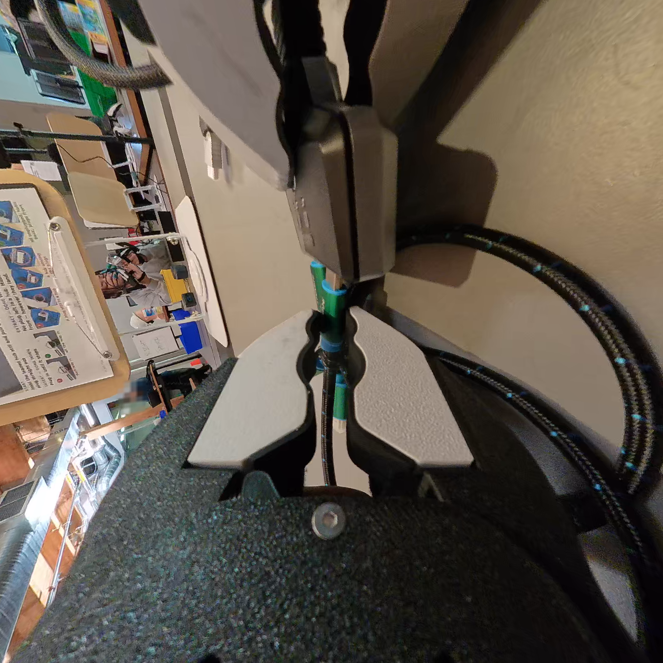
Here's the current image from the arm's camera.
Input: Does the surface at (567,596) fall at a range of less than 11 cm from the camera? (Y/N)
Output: Y
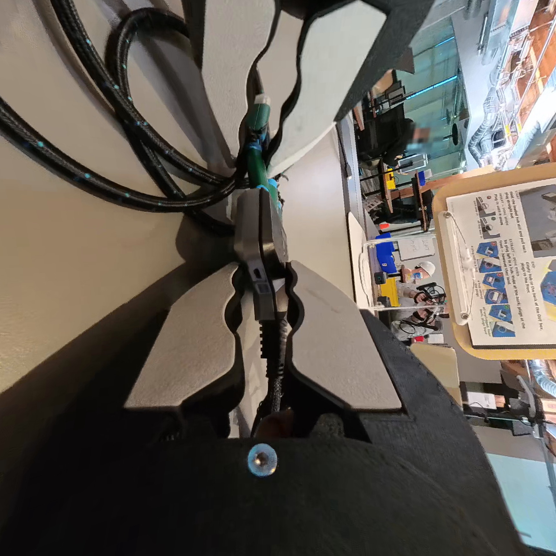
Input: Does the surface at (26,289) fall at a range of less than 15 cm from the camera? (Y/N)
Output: Y
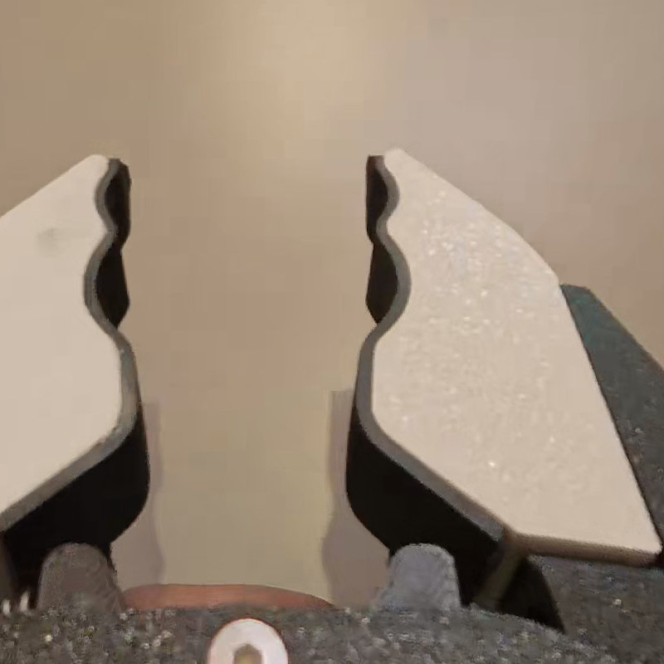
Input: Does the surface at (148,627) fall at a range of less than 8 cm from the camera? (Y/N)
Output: Y
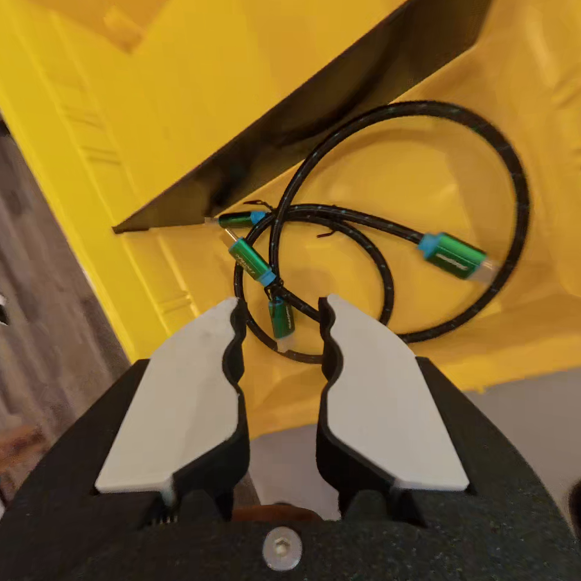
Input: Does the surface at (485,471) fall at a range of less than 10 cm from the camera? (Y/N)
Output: Y
